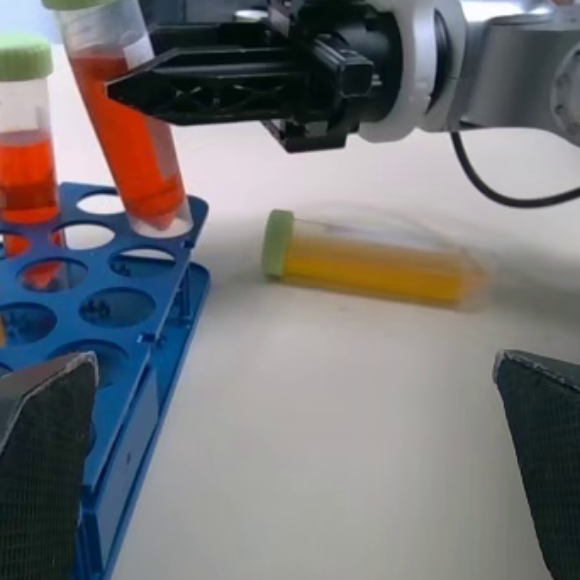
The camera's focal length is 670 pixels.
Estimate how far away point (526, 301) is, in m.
0.348
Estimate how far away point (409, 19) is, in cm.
26.0
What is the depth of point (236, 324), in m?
0.324
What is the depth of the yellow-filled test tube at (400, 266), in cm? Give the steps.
Actual size: about 12.3 cm
Endpoints: (263, 242), (483, 281)
Apparent size = sqrt((483 - 263)^2 + (281 - 242)^2) = 223 px
Depth = focal length * actual size / apparent size = 670 * 12.3 / 223 = 37.0 cm
